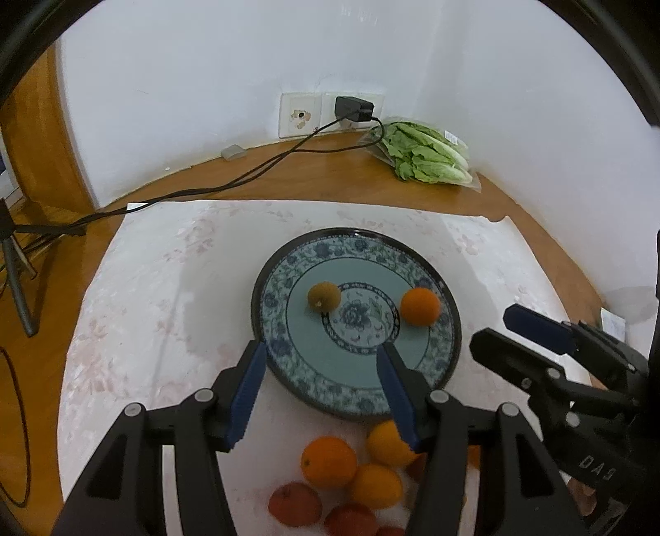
Moving straight at a fixed speed, which of the charger or the brownish-green round fruit @ <324, 296> would take the camera more seconds to touch? the charger
If someone said the charger is farther from the camera than the brownish-green round fruit @ <324, 296>, would they be right or wrong? right
